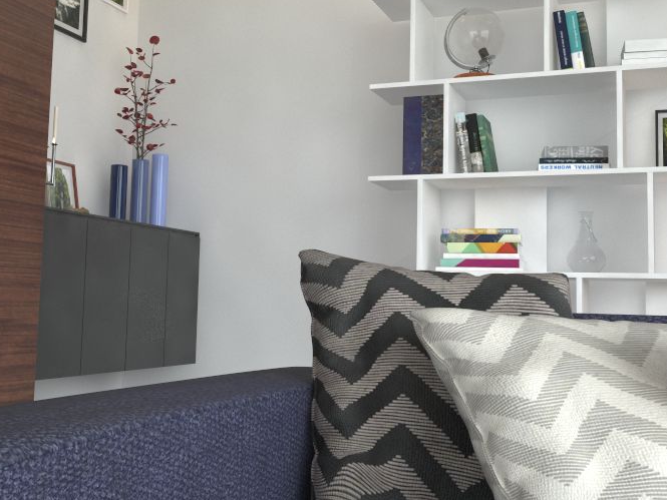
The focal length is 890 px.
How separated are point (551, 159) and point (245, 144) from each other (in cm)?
138

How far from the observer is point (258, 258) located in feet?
12.7

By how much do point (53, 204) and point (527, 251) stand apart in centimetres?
189

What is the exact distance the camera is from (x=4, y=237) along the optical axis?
269cm

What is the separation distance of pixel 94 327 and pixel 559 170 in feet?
5.75

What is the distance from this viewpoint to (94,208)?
3.85 meters

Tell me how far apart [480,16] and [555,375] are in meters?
2.48

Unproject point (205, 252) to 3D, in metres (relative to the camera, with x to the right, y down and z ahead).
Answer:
(-0.58, 0.01, 3.96)

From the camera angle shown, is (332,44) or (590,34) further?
(332,44)

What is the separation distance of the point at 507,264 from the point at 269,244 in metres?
1.10

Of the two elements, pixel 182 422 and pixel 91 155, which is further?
pixel 91 155

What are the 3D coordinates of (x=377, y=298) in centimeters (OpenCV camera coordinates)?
(6, 7, 124)

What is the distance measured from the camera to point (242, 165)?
12.9 feet

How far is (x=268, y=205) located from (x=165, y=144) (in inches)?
24.0

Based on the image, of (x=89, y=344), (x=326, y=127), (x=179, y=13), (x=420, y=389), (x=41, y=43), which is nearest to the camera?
(x=420, y=389)

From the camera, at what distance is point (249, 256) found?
389 cm

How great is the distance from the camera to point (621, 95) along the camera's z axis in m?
3.09

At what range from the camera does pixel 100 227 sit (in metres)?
3.23

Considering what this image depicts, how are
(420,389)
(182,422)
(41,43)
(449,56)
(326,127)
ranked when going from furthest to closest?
(326,127), (449,56), (41,43), (420,389), (182,422)

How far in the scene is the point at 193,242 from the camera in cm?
388

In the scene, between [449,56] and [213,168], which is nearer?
[449,56]

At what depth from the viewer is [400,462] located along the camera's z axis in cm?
113

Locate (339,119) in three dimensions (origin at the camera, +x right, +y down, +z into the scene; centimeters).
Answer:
(3, -56, 378)
